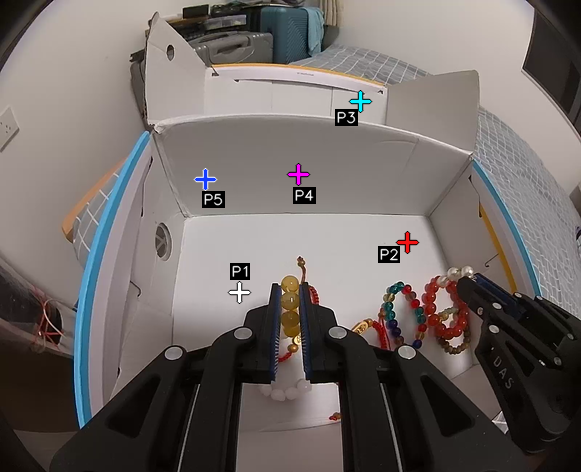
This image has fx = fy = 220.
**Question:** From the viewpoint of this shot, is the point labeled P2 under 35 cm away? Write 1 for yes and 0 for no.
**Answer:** 1

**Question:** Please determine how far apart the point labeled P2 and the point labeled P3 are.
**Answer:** About 28.6 cm

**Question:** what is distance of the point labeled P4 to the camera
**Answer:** About 20.8 cm

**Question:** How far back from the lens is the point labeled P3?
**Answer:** About 35.5 cm

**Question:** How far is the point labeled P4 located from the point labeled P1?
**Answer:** About 12.5 cm

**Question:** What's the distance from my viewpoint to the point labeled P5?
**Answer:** About 19.8 cm

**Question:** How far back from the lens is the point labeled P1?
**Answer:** About 20.4 cm

